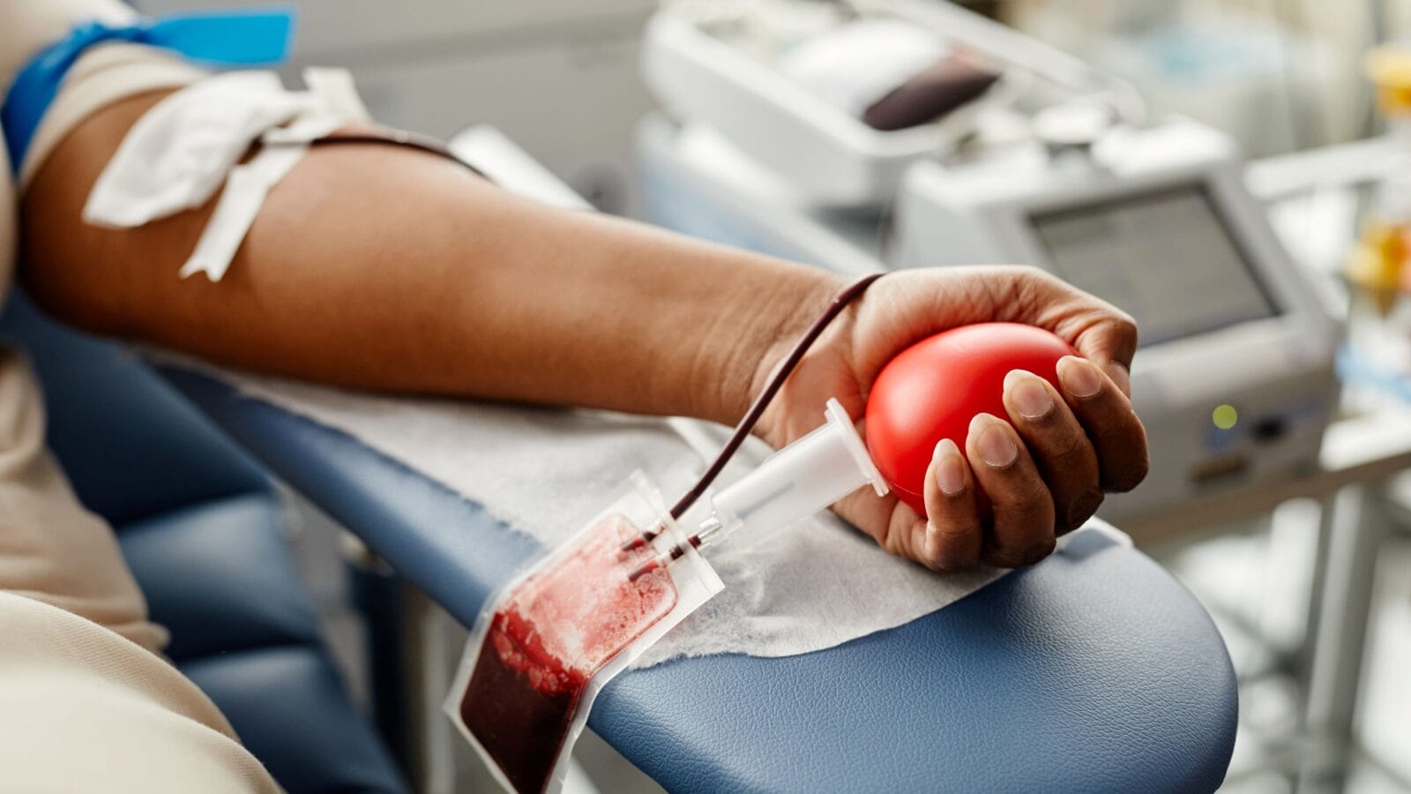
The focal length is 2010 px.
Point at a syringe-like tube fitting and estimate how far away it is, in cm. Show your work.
Location: (785, 485)
Endpoints: (630, 575), (864, 445)
Size in pixels = √((864 - 630)² + (575 - 445)²) = 268 px
Real size ≈ 8.8 cm
Depth = focal length · real size / size in pixels = 2010 · 8.8 / 268 = 66.0 cm
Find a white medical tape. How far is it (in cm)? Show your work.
Location: (213, 154)
Endpoints: (89, 222), (352, 78)
Size in pixels = √((352 - 89)² + (222 - 78)²) = 300 px
Real size ≈ 12.0 cm
Depth = focal length · real size / size in pixels = 2010 · 12.0 / 300 = 80.4 cm
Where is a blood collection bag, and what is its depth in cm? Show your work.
Location: (571, 639)
Endpoints: (479, 752), (668, 514)
Size in pixels = √((668 - 479)² + (752 - 514)²) = 304 px
Real size ≈ 9.9 cm
Depth = focal length · real size / size in pixels = 2010 · 9.9 / 304 = 65.5 cm
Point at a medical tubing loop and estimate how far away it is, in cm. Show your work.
Location: (755, 415)
Endpoints: (634, 578), (868, 273)
Size in pixels = √((868 - 634)² + (578 - 273)²) = 384 px
Real size ≈ 12.9 cm
Depth = focal length · real size / size in pixels = 2010 · 12.9 / 384 = 67.5 cm
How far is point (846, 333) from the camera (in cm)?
70.8
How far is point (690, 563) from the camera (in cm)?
65.7
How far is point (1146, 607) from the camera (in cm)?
64.7
